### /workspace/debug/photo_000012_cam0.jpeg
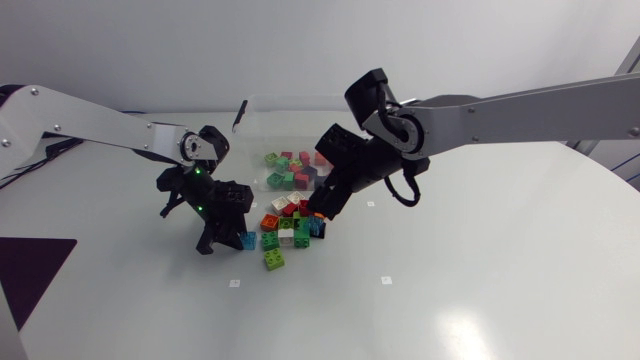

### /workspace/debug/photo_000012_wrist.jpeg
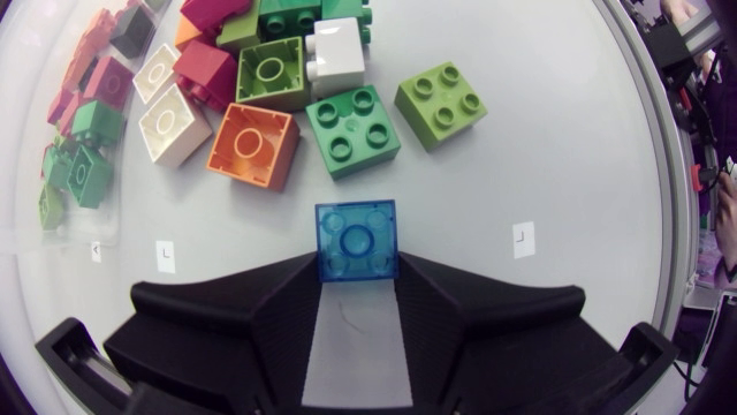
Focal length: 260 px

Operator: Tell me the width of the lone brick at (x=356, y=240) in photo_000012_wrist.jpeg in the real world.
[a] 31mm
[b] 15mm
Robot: a
